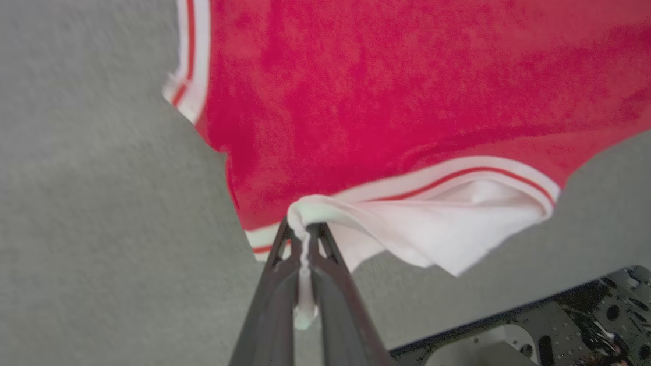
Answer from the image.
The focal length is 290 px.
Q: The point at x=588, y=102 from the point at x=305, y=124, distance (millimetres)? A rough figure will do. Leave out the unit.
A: 166
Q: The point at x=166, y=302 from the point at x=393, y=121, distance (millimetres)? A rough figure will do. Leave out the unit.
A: 170
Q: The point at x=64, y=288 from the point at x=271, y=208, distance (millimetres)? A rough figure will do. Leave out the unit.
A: 139
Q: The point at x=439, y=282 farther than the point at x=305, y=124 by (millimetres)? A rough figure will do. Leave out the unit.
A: 29
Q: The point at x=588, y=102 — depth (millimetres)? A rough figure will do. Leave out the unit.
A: 170
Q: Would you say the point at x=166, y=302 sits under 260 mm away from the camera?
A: Yep
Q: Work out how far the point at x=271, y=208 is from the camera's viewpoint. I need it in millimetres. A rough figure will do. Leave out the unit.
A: 155
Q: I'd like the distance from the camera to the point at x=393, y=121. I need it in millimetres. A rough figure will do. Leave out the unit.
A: 157
